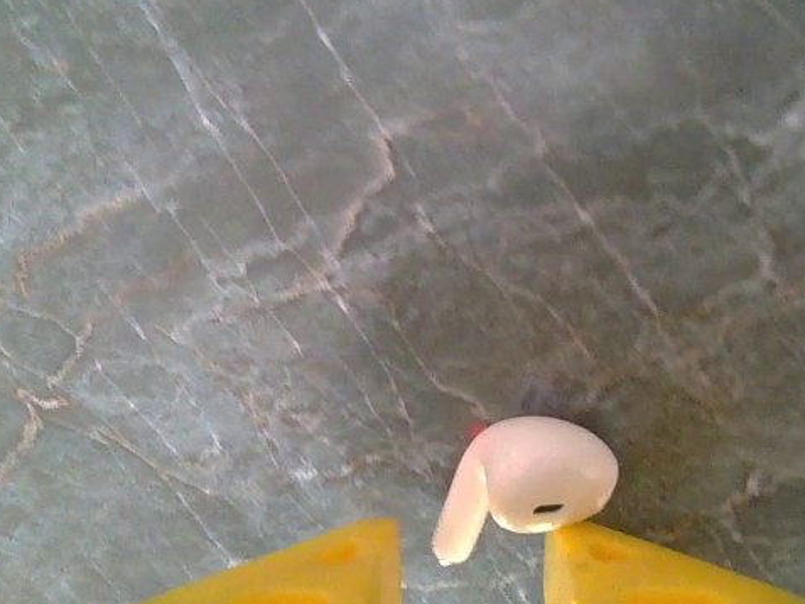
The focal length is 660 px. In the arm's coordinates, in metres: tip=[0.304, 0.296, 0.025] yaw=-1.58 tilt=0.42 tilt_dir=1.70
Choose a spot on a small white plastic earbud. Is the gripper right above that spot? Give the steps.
Small white plastic earbud: at (537, 473)
Where the gripper would land: (473, 548)
Gap right in the picture ~ 0.009 m
Gap up in the picture ~ 0.017 m
Picture right, in the arm's axes = (cos(yaw), sin(yaw)) = (cos(-1.58), sin(-1.58)) = (-0.009, -1.000)
Picture up, in the arm's axes = (-sin(yaw), cos(yaw)) = (1.000, -0.009)
Move = gap right * picture right + gap up * picture up = 0.009 * (-0.009, -1.000) + 0.017 * (1.000, -0.009) = (0.017, -0.009) m
Target = tip + move = (0.304, 0.296) + (0.017, -0.009) = (0.321, 0.287) m
Distance to move = sqrt(0.017**2 + (-0.009)**2) = 0.019 m
Lined up (within 0.02 m)? 0.019 < 0.02, so yes
